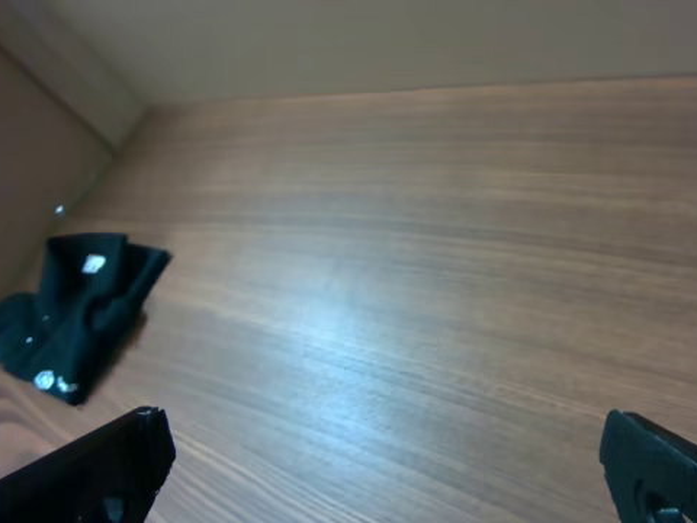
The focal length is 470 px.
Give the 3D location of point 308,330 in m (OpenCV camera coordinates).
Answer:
(-0.041, 0.074, 0.515)

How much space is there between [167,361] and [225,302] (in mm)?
97

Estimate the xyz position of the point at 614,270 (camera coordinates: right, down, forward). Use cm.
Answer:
(23.6, 0.8, 39.8)

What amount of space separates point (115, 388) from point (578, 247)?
1.830ft

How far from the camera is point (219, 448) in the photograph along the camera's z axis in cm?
48.8

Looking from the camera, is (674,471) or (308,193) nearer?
(674,471)

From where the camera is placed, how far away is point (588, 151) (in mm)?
472

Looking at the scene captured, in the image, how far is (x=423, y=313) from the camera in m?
0.462

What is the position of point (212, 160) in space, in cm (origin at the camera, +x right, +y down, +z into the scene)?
(-21.7, -16.4, 78.1)

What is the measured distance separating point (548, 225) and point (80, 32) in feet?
2.828

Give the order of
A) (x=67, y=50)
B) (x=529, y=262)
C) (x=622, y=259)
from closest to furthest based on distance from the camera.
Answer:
1. (x=622, y=259)
2. (x=529, y=262)
3. (x=67, y=50)

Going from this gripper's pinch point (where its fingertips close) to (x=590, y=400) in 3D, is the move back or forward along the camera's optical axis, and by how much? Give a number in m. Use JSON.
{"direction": "forward", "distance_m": 0.261}

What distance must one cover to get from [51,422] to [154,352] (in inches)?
6.38

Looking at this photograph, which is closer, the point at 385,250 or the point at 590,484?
the point at 590,484

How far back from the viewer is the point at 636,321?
1.210 feet

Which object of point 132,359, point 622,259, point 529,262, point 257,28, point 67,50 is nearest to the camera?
point 622,259

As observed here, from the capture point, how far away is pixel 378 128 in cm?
63.8

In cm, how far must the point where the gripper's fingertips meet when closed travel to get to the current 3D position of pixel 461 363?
34.3

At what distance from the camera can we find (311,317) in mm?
522

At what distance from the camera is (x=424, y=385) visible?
0.424m

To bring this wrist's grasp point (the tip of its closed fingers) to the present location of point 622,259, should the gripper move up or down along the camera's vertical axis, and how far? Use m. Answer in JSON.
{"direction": "up", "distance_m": 0.036}

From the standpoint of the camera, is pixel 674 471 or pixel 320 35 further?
pixel 320 35

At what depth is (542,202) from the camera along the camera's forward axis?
46.7 cm

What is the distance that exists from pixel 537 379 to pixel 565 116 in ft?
0.996

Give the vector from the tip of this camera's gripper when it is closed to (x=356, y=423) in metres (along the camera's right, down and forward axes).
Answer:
(0.001, 0.114, 0.340)

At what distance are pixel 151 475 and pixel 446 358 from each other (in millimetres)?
361

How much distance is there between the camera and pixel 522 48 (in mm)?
521
